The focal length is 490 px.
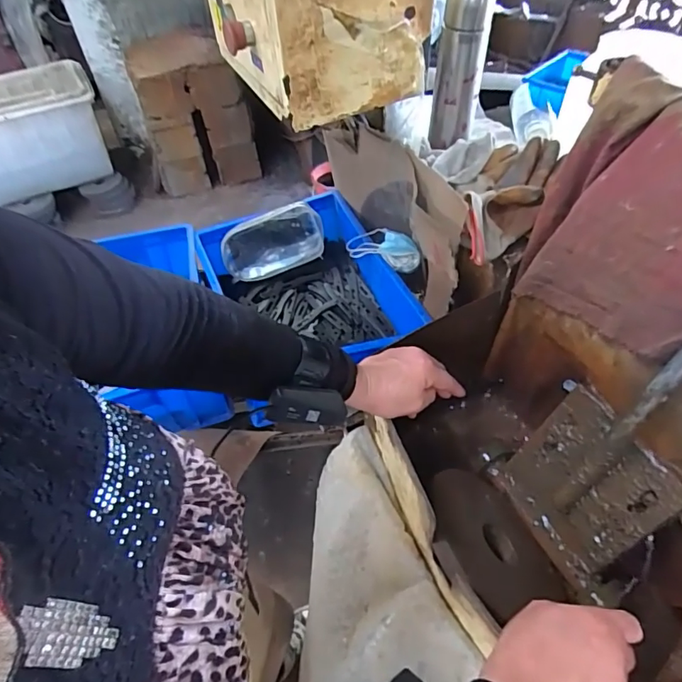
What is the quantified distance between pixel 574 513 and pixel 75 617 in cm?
53.6

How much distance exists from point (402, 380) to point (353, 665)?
1.058ft

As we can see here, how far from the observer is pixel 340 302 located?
906mm

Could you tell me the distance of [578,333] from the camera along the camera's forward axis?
53.7 centimetres

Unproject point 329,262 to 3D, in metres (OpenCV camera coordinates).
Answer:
(-0.023, -0.155, 0.981)

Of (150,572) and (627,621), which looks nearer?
(150,572)

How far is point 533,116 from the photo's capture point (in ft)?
2.629

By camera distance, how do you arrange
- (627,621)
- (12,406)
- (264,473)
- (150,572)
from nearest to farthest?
1. (12,406)
2. (150,572)
3. (627,621)
4. (264,473)

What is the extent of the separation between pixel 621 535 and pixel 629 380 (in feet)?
0.545

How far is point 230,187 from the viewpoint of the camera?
7.506 feet

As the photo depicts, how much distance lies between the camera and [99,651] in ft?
0.653

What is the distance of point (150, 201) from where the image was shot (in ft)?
7.650

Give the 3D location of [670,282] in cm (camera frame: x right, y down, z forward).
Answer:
(30.4, -5.4, 45.8)

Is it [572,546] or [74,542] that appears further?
[572,546]

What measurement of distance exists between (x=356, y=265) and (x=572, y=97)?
444 millimetres

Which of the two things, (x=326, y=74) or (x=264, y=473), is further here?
(x=264, y=473)

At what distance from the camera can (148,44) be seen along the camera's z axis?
2099mm

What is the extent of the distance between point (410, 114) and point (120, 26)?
2.011 metres

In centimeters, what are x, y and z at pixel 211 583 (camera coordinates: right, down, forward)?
(-7.0, 13.1, 26.6)

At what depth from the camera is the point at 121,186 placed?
2298mm

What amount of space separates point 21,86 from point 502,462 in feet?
8.178

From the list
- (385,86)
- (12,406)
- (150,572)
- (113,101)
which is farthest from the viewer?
(113,101)

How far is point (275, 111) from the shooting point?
0.636 metres
